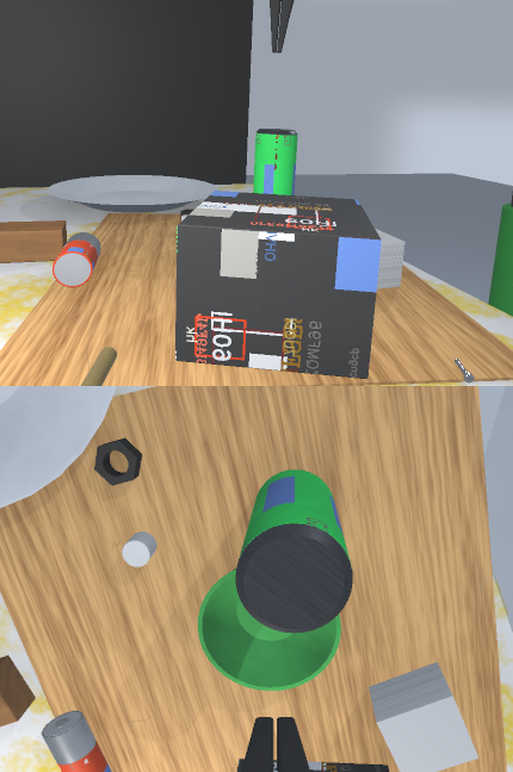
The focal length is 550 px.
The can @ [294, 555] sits twenty-four centimetres from the camera.
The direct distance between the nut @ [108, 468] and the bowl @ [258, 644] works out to sixteen centimetres.
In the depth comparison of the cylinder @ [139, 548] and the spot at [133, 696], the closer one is the cylinder @ [139, 548].
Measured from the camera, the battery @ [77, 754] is forty-two centimetres away.
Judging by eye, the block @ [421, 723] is thirty-seven centimetres from the camera.
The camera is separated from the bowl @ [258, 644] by forty centimetres.
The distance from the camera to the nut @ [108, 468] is thirty-six centimetres.
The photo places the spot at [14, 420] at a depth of thirty-five centimetres.
